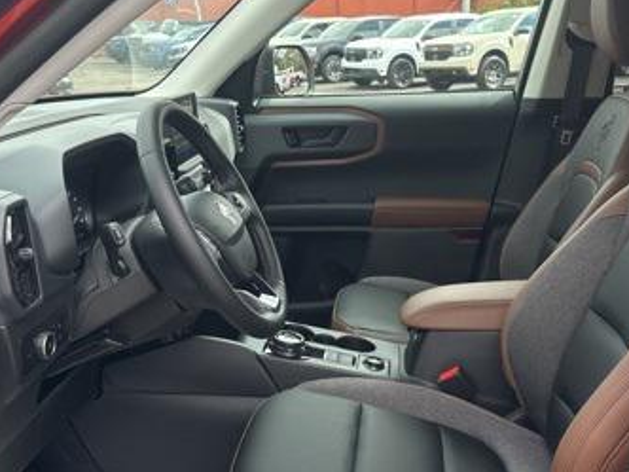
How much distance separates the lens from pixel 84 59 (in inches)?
38.7

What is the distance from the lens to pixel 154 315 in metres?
1.78

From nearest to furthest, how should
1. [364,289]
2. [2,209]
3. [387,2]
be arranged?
[2,209] < [364,289] < [387,2]

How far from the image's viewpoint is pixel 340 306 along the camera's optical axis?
2452 mm

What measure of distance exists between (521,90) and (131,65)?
1285mm

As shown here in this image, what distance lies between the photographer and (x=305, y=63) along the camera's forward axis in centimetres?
306

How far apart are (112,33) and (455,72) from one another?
2.42 m

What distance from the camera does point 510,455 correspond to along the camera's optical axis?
1.53 meters

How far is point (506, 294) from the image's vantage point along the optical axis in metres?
1.90

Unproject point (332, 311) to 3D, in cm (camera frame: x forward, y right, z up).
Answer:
(265, 5, -23)

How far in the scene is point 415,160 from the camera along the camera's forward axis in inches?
115

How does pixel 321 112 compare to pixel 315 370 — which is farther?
pixel 321 112

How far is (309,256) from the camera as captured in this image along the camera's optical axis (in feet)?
9.48

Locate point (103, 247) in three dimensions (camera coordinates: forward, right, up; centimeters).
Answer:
(167, -40, -2)

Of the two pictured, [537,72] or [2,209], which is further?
[537,72]

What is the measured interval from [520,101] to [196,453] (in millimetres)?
1623

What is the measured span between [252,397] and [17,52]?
126 cm

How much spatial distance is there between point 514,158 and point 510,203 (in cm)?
15

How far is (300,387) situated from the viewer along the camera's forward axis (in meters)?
1.72

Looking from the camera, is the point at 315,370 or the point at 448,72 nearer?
the point at 315,370

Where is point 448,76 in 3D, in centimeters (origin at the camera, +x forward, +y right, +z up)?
(325, 49, 58)

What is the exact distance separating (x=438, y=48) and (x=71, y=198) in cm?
214

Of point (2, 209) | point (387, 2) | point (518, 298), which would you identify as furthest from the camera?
point (387, 2)
